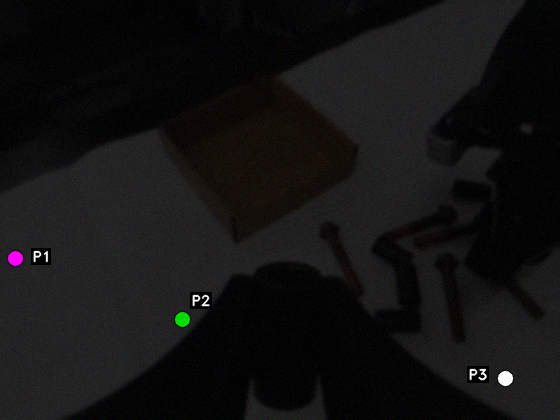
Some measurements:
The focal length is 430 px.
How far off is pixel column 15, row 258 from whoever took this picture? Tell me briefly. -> Approximately 0.406 m.
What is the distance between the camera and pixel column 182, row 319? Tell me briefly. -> I'd estimate 0.364 m.
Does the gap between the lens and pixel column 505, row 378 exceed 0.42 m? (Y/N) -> N
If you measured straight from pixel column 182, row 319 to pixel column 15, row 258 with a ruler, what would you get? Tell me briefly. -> 0.175 m
